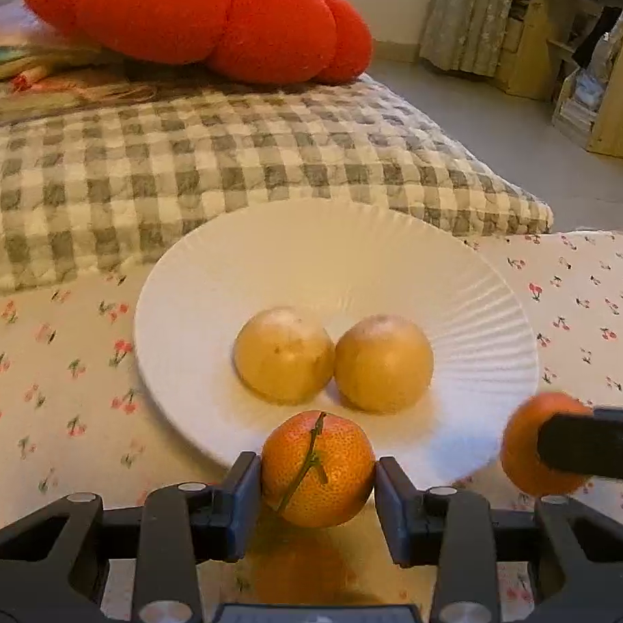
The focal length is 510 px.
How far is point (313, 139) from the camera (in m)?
0.36
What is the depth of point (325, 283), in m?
0.31
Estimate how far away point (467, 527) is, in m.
0.09
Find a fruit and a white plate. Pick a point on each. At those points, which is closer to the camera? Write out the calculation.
Fruit: at (318, 456), depth ≈ 14.3 cm
White plate: at (345, 262), depth ≈ 31.8 cm
Depths: 14.3 < 31.8
Answer: fruit
